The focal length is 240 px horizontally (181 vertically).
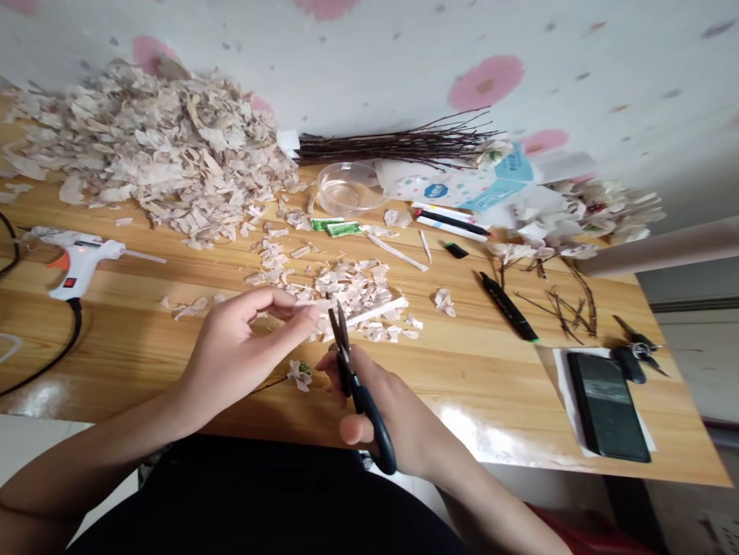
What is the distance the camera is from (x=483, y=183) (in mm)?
436

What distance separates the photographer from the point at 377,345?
0.346 meters

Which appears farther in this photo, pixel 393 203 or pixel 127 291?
pixel 393 203

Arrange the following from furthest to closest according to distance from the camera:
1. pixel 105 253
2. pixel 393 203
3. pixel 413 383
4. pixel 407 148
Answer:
pixel 393 203
pixel 407 148
pixel 413 383
pixel 105 253

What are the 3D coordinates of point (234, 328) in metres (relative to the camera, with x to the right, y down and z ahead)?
(-0.082, 0.043, 0.134)

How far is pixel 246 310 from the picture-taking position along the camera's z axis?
14.4cm

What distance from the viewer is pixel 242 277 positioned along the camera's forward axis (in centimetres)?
29.8

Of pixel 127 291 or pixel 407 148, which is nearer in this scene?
pixel 127 291

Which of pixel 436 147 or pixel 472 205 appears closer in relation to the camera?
pixel 436 147

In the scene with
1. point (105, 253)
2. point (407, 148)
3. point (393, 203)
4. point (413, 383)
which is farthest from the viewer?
point (393, 203)

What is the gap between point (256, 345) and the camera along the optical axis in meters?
0.135

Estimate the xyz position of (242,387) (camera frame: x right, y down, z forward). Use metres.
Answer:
(-0.074, 0.087, 0.130)

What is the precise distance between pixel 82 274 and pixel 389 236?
0.433m

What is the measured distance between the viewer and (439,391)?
14.25 inches

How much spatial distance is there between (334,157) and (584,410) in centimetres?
60.6

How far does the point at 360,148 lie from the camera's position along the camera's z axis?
393mm

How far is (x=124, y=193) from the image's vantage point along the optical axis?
0.797 feet

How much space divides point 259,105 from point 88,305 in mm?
463

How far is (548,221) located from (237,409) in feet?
2.031

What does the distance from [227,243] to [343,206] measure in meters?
0.197

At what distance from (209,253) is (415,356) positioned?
1.112ft

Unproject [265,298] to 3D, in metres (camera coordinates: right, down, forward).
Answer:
(-0.072, 0.020, 0.158)

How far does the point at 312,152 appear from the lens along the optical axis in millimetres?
406
